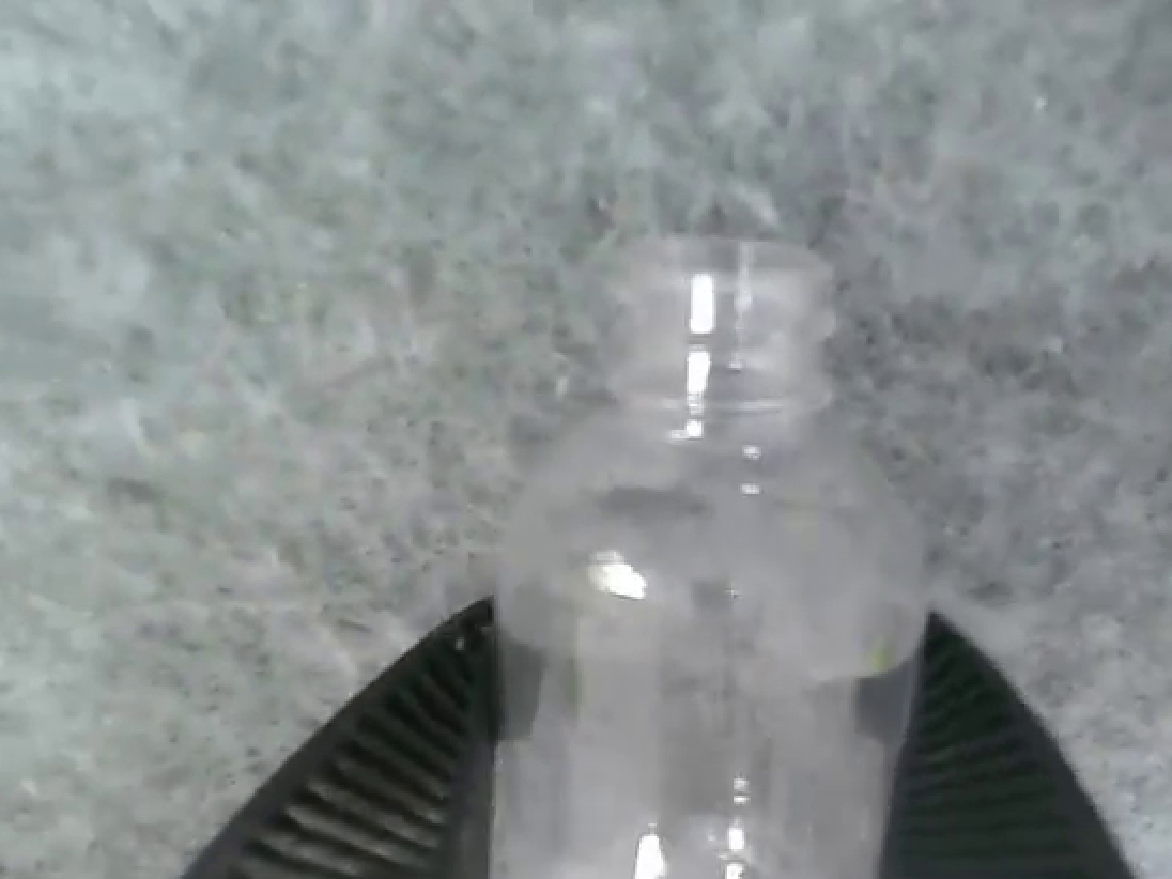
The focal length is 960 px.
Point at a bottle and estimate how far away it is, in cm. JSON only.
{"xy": [713, 580], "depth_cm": 10.6}
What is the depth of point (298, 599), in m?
0.12
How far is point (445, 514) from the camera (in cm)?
11.7
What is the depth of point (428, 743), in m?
0.10
